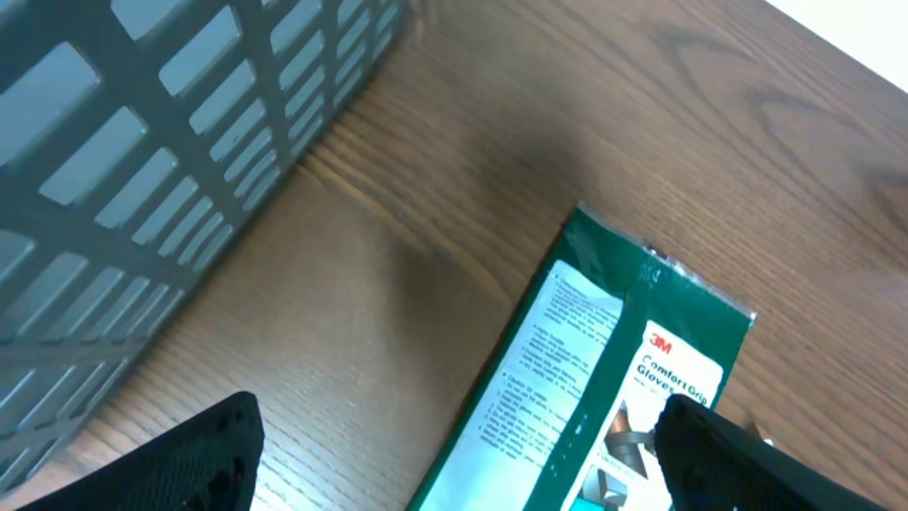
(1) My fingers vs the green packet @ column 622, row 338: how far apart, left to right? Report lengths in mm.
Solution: 102 to the right
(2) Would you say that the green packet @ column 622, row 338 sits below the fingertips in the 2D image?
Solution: no
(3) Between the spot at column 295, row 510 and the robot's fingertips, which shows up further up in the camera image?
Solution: the robot's fingertips
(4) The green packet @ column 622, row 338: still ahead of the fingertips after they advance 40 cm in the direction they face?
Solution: no
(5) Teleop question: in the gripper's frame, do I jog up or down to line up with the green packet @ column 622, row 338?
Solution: down
